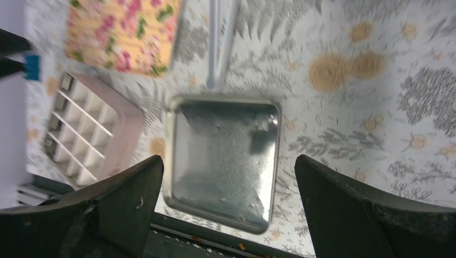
Determine if the floral lid @ (x=121, y=30) is positioned left of the end effector. Format: JSON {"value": true}
Report the distance the pink gridded box @ (x=97, y=120) lies ahead of the fingertips along the gripper's heading. (Unit: inches) Format: JSON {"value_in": 7.4}
How far ahead of the fingertips is the metal tray @ (x=223, y=129), measured along the gripper's pointing direction? (Unit: inches) Format: JSON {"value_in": 5.6}
If we only count the gripper's forward direction, how far is the floral lid @ (x=121, y=30) from the fingertips? (Unit: inches) Format: JSON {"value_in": 13.3}
